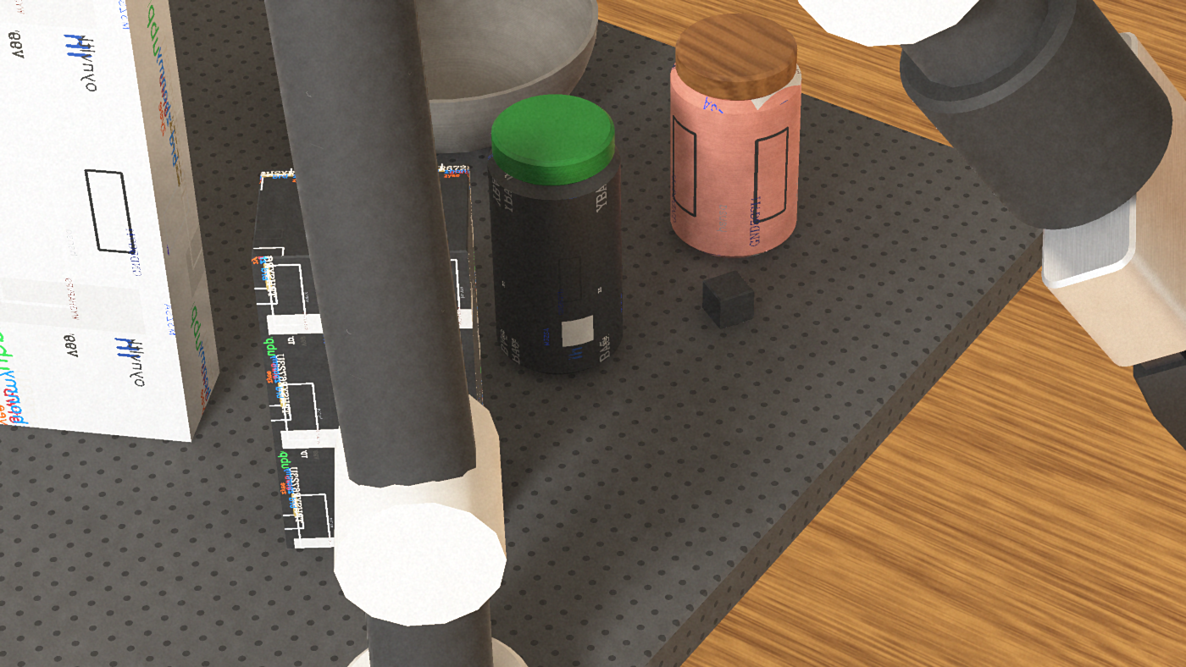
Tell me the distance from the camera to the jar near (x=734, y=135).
Measured from the camera, the jar near (x=734, y=135) is 4.6 feet away.
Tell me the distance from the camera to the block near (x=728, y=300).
Measured from the camera, the block near (x=728, y=300) is 4.7 feet away.
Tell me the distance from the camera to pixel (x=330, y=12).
Measured from the camera, pixel (x=330, y=12) is 3.1 feet away.
